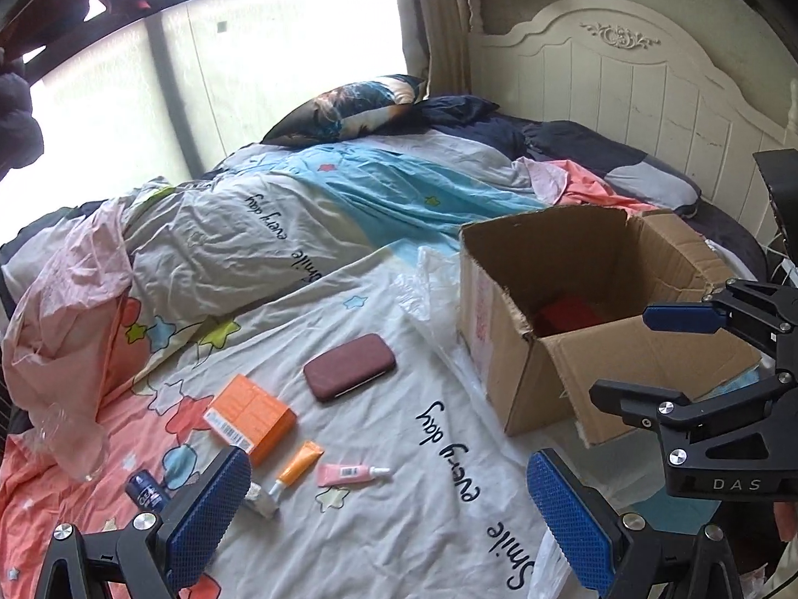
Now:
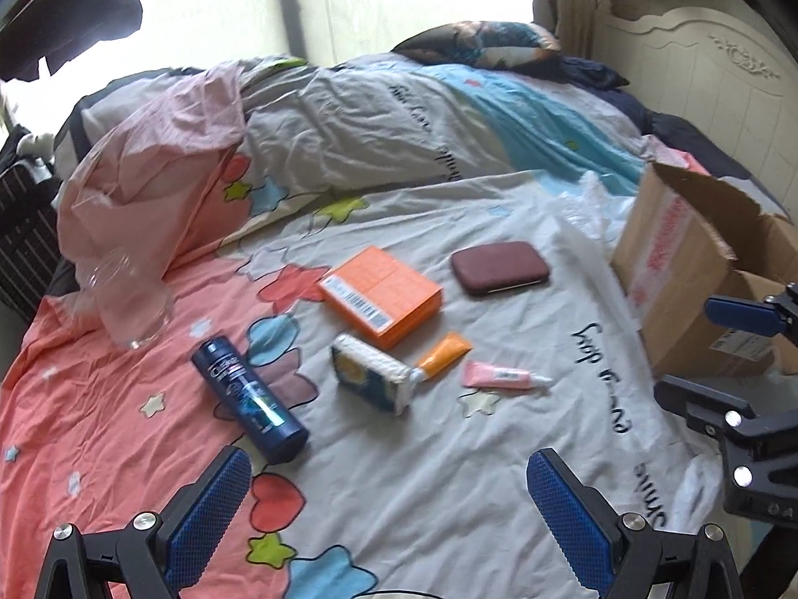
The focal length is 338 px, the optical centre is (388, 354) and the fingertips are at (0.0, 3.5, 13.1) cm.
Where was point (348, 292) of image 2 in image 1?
[222, 423]
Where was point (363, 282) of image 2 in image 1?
[232, 411]
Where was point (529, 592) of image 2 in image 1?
out of view
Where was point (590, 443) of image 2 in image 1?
[433, 518]
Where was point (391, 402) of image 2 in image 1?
[258, 512]
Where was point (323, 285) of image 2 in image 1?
[205, 418]
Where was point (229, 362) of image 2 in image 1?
[151, 491]
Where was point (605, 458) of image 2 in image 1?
[449, 529]
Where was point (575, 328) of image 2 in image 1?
[419, 411]
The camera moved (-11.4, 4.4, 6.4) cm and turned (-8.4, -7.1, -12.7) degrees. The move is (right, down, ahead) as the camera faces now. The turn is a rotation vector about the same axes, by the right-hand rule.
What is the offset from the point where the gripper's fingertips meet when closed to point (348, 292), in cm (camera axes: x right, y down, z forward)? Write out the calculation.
In image 1: (222, 423)
Lens distortion: too large to triangulate
Depth by eye ≈ 30.6 cm
Right of the camera = (x - centre x) × depth / focal length = (348 - 388) × 30.6 / 338 = -3.6 cm
Down from the camera = (y - centre y) × depth / focal length = (292 - 354) × 30.6 / 338 = -5.6 cm
Offset = (right, down, depth) - fingertips = (-3.6, -5.6, 30.6) - (0.0, 3.5, 13.1) = (-3.6, -9.1, 17.5) cm
Is that point where the fingertips would close? no
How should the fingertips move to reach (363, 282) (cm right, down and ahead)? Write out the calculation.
In image 1: (232, 411)
Lens distortion: too large to triangulate
Depth by eye ≈ 31.1 cm
Right of the camera = (x - centre x) × depth / focal length = (363 - 388) × 31.1 / 338 = -2.3 cm
Down from the camera = (y - centre y) × depth / focal length = (282 - 354) × 31.1 / 338 = -6.6 cm
Offset = (right, down, depth) - fingertips = (-2.3, -6.6, 31.1) - (0.0, 3.5, 13.1) = (-2.3, -10.1, 18.0) cm
Is that point where the fingertips would close? no
